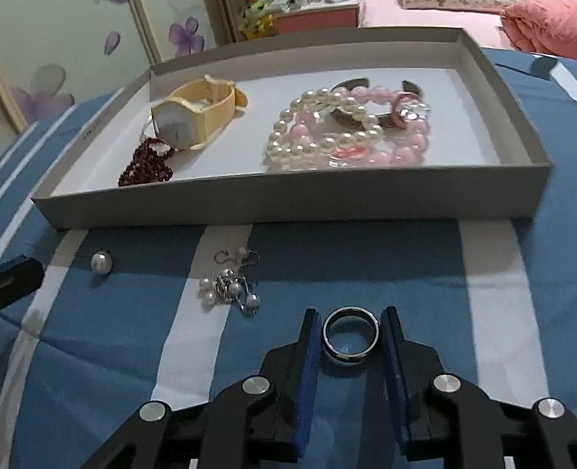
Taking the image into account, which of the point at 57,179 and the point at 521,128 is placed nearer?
the point at 521,128

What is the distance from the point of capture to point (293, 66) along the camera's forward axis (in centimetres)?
28.7

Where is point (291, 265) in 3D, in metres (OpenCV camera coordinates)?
(0.001, 0.014, 0.153)

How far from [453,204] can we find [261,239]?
0.09m

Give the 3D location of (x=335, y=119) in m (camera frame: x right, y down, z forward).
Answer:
(0.028, -0.072, 0.206)

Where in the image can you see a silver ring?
[351,335]

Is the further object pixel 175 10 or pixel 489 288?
pixel 175 10

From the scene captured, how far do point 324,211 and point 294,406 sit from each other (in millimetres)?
98

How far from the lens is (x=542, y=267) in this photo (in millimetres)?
118

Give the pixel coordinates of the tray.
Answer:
[296, 205]

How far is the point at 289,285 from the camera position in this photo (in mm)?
146

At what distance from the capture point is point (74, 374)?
0.14 metres

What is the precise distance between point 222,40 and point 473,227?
2.19m

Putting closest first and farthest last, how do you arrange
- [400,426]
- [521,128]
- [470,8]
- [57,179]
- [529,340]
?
[400,426] → [529,340] → [521,128] → [57,179] → [470,8]

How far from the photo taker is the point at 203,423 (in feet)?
0.23

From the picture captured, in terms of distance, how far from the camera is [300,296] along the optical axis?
0.464 feet

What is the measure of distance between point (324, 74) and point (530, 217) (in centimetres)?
20.6

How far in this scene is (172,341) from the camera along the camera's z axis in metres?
0.14

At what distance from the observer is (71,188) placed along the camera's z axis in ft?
0.79
